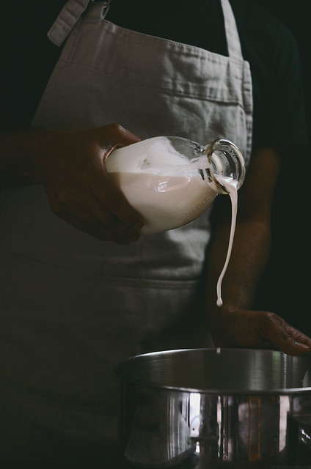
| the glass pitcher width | 9.6cm |
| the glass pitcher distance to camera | 94.5cm |
